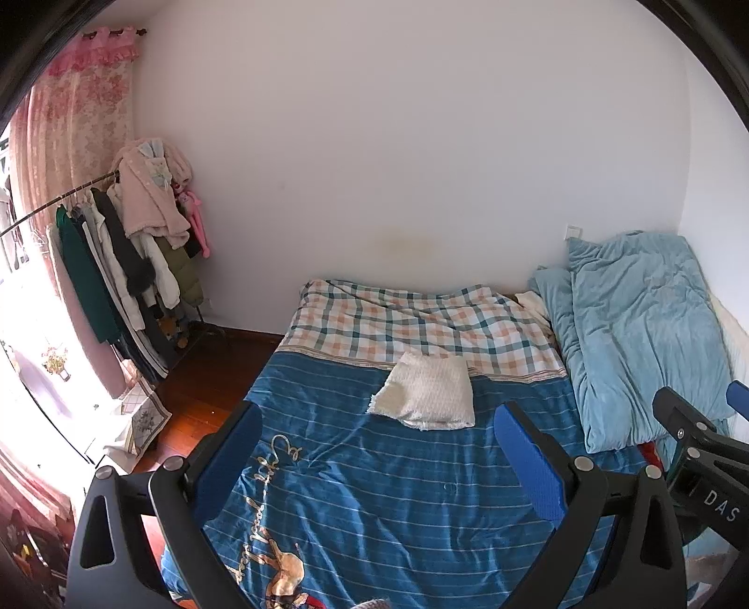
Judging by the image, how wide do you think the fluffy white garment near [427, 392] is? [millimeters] 292 millimeters
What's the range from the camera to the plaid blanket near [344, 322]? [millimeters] 1198 millimeters
